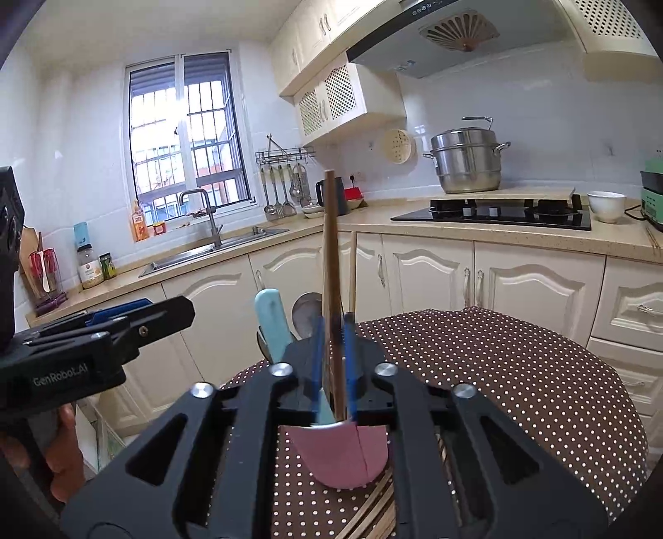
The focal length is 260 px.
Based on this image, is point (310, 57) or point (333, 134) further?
point (333, 134)

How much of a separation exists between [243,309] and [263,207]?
0.834 metres

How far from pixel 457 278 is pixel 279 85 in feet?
5.768

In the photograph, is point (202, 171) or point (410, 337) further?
point (202, 171)

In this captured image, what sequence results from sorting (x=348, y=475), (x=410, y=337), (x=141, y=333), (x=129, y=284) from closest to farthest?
(x=141, y=333), (x=348, y=475), (x=410, y=337), (x=129, y=284)

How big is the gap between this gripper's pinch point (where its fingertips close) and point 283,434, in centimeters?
20.1

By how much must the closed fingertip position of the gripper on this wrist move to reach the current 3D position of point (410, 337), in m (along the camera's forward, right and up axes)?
(0.248, 0.123, -0.091)

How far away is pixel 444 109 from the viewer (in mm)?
1088

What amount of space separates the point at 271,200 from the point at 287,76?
3.010ft

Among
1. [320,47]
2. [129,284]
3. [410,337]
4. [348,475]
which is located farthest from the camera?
[320,47]

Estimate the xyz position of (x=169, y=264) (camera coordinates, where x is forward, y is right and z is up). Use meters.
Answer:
(1.037, -0.772, -0.037)

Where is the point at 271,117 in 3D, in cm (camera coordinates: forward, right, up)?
(163.1, -44.3, 101.6)

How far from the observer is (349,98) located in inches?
48.16

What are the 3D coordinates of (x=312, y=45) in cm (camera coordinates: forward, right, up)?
(112.8, -11.7, 124.7)

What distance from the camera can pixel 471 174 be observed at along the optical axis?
788 millimetres

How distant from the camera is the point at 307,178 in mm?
1843

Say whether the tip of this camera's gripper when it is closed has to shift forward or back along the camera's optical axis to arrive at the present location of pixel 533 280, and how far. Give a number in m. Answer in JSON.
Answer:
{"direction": "forward", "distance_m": 0.380}

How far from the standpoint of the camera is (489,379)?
0.789 feet

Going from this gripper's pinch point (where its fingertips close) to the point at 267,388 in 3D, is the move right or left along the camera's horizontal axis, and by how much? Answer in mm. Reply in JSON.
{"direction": "left", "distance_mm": 20}

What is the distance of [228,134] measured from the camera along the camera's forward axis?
5.297 feet

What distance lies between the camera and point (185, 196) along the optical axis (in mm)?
1388

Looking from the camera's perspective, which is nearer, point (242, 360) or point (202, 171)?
point (242, 360)

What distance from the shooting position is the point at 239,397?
6.6 cm

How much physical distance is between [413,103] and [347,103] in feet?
1.269

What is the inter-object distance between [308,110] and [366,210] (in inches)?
32.23

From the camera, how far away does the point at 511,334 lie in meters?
0.304

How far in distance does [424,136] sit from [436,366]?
1327mm
